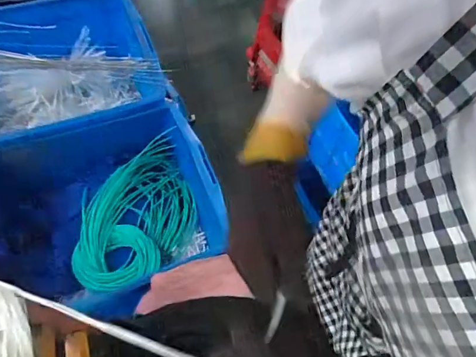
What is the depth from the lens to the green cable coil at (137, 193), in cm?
98.8
